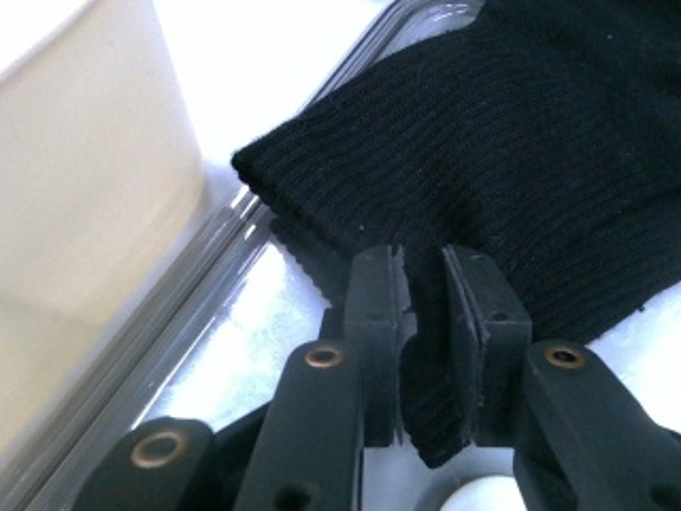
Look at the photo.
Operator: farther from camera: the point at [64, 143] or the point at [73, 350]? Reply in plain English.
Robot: For the point at [64, 143] versus the point at [73, 350], the deeper object is the point at [73, 350].
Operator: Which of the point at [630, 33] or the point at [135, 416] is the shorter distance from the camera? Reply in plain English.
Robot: In the depth comparison of the point at [630, 33] and the point at [135, 416], the closer one is the point at [135, 416].
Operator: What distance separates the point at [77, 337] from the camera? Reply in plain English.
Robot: The point at [77, 337] is at a depth of 104 mm.
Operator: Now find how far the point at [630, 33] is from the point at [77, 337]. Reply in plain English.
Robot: The point at [77, 337] and the point at [630, 33] sit about 173 mm from each other.
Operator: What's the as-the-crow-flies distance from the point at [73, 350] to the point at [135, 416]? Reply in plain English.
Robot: Measured in 3D, the distance from the point at [73, 350] to the point at [135, 416] is 21 mm.
